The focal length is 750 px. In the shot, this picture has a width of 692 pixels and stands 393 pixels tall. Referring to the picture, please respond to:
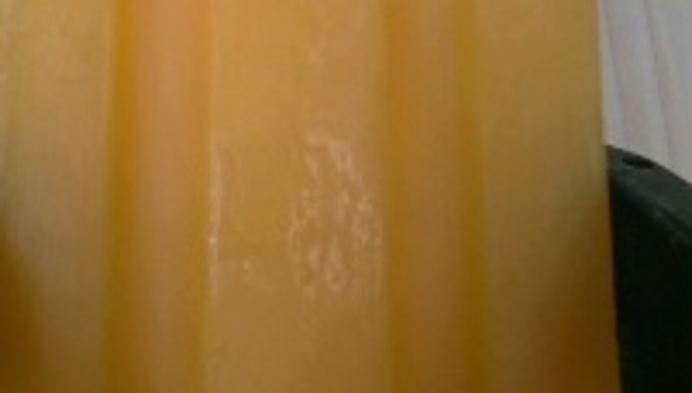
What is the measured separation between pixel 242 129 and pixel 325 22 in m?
0.01

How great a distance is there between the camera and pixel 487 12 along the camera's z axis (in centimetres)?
8.2

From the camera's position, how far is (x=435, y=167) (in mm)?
80

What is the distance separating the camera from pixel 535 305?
0.08 metres

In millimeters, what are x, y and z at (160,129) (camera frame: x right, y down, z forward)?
(-19, -7, 74)

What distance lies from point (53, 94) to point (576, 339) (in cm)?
5.9

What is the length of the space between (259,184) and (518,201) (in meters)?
0.03

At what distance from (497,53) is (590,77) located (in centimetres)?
1.1

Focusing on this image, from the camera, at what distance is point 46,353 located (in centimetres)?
7.2

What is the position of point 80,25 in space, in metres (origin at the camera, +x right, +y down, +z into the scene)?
(-0.027, -0.018, 0.073)

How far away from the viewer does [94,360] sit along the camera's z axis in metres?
0.07

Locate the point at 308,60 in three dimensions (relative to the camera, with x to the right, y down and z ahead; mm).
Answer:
(-4, -14, 76)

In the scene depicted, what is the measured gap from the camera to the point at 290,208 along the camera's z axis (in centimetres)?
7.5

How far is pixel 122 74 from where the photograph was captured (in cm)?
7.5

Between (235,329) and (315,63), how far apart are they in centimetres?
2.7

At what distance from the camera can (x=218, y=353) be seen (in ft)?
0.24

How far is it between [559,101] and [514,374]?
0.03 meters

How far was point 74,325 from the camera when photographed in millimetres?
73
